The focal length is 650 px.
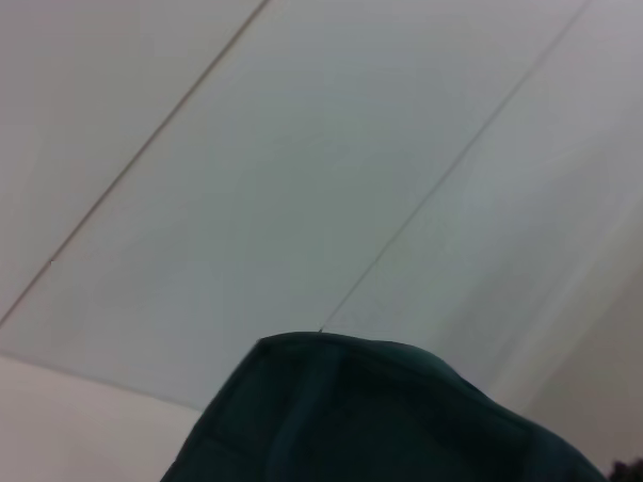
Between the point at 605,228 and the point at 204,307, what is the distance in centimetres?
89.6

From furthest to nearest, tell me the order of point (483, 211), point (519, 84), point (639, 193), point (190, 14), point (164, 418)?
point (639, 193) > point (483, 211) > point (519, 84) > point (164, 418) > point (190, 14)

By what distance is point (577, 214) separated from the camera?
110.5 centimetres

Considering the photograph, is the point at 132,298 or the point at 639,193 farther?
the point at 639,193

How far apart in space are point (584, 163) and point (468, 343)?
35.2 cm

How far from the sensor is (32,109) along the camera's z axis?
411mm

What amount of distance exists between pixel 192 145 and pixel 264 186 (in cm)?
9.6

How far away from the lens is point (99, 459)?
0.459 metres

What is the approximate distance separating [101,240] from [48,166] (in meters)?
0.083

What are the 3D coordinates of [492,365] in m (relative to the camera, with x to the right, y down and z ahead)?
(0.331, 0.242, 1.267)

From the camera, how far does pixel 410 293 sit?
88.6 cm

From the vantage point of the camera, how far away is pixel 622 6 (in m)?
0.815

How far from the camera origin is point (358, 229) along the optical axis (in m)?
0.722

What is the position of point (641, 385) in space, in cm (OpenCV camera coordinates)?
(74.4, 33.7, 152.7)

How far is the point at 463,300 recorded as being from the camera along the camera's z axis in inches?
39.69

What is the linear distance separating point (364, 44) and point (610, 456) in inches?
51.64

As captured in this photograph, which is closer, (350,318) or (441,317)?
(350,318)

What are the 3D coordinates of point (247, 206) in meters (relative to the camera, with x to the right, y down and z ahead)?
(-0.067, -0.032, 0.589)

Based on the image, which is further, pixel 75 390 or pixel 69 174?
pixel 75 390

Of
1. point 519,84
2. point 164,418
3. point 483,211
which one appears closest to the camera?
point 164,418

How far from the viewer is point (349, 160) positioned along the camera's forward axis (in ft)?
2.108

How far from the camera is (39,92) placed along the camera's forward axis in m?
0.408

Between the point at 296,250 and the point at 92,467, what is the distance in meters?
0.302
